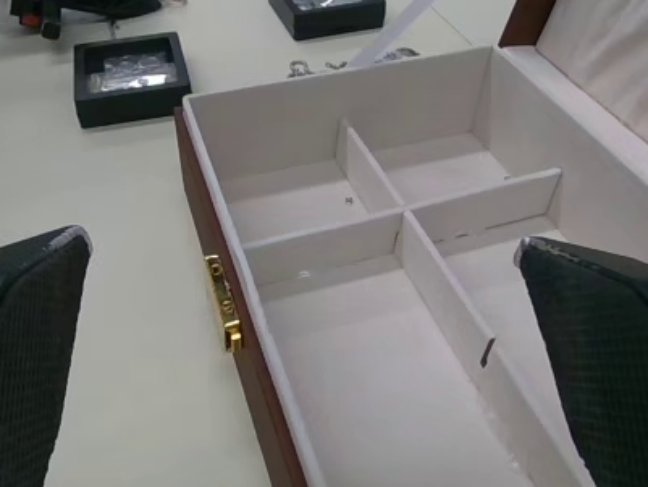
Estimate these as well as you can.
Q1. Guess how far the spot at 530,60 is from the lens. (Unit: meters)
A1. ~0.323 meters

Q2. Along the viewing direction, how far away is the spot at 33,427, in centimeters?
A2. ~7.5 centimeters

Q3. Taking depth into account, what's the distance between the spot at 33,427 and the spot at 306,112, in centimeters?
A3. ~24.6 centimeters

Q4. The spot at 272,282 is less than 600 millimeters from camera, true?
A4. yes

